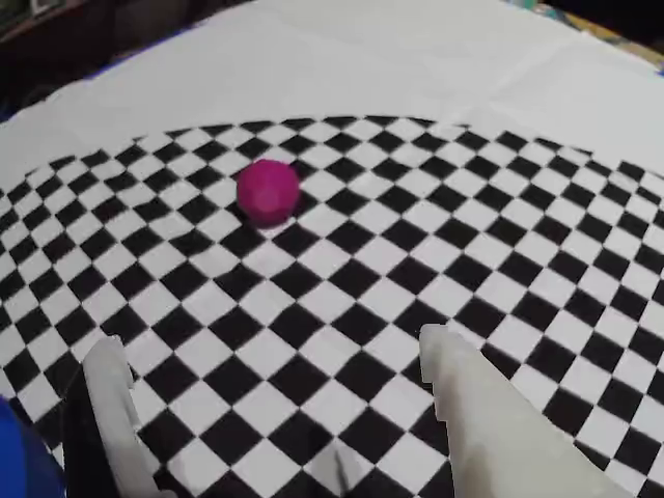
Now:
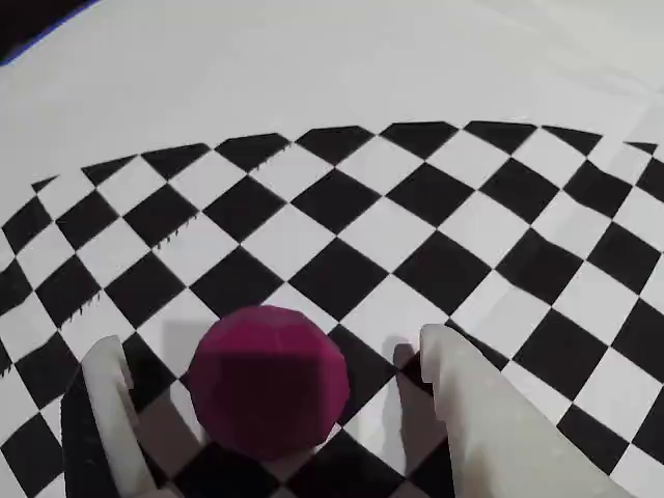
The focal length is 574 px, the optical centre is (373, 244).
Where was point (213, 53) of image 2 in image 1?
[232, 83]
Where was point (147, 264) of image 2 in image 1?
[206, 169]
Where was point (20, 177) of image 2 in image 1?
[121, 136]
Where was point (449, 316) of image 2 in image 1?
[346, 185]
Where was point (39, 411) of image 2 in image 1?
[146, 224]
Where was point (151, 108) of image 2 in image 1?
[200, 108]
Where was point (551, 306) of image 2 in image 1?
[395, 183]
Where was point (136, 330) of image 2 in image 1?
[201, 192]
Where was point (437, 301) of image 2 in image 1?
[341, 180]
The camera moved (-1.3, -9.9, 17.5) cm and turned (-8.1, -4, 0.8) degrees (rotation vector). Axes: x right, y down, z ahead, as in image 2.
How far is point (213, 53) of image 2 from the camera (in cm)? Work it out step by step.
In image 1: (232, 83)
Lens distortion: too large to triangulate
Estimated depth ≈ 22.5 cm
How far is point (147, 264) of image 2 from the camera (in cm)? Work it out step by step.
In image 1: (206, 169)
Lens distortion: too large to triangulate
Estimated depth ≈ 15.8 cm
